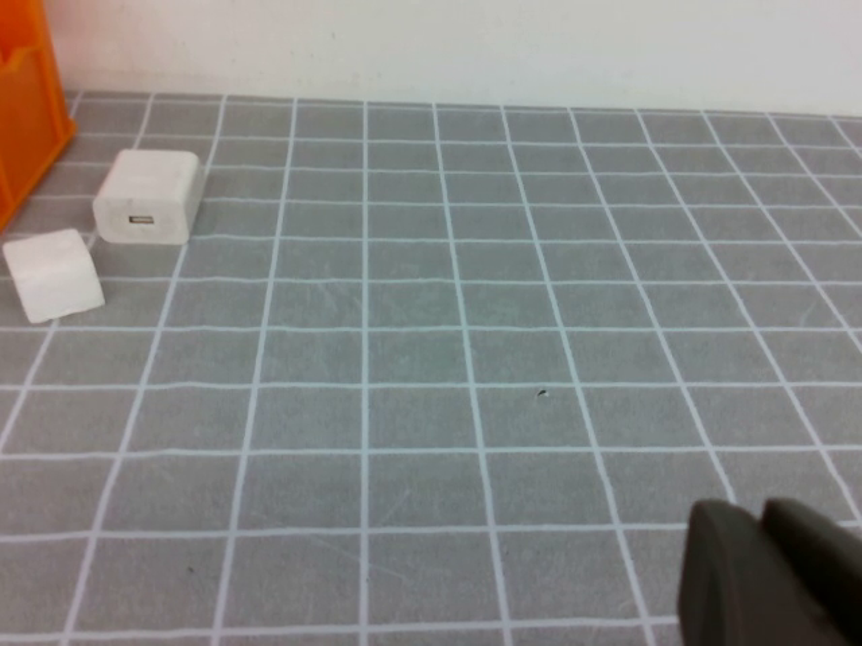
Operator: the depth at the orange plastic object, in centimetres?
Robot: 45.0 cm
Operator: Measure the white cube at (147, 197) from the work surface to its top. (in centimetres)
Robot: 2.7 cm
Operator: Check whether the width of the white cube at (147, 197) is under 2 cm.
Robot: no
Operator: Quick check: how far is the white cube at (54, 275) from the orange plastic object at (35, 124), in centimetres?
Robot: 13.1 cm
